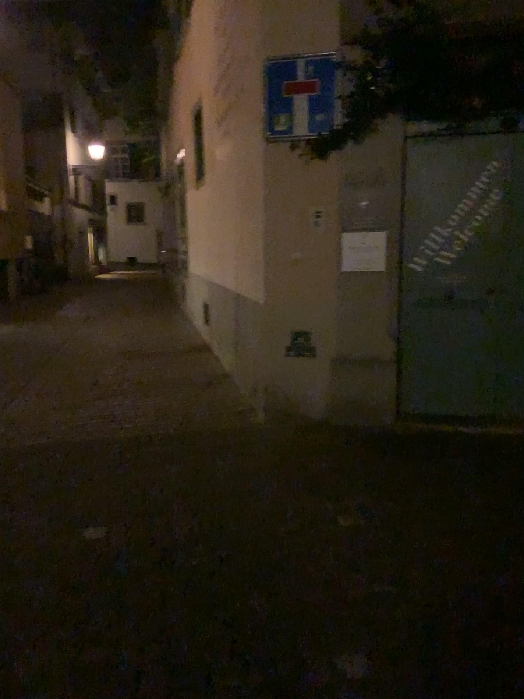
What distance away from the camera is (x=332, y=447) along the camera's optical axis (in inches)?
154

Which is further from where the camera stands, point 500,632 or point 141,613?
point 141,613

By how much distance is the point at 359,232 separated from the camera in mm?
4144

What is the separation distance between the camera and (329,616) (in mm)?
2244

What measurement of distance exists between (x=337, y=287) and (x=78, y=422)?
227cm

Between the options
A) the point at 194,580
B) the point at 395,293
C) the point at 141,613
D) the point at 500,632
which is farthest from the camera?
the point at 395,293

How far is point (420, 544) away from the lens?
2717mm

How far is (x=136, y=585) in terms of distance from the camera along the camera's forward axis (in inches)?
97.2

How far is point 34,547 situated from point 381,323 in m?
2.65

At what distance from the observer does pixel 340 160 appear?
4148 millimetres

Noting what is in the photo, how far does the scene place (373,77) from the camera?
3.85 metres

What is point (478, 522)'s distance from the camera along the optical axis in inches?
114

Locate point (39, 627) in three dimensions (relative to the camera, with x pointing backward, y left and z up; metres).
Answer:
(-2.22, 0.83, -1.04)

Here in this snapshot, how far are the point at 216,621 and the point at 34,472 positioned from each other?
6.29 feet

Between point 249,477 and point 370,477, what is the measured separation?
711 mm

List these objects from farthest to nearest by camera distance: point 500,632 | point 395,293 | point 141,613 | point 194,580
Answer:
point 395,293 → point 194,580 → point 141,613 → point 500,632

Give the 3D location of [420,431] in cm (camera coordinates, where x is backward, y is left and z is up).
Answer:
(-414, -111, -57)

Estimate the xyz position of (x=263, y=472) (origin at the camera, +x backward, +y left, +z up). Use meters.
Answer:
(-3.58, -0.01, -0.74)

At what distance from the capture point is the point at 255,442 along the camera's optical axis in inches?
161

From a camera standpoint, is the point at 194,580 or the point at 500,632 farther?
the point at 194,580

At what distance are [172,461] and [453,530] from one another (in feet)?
5.86

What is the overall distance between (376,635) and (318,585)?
36cm
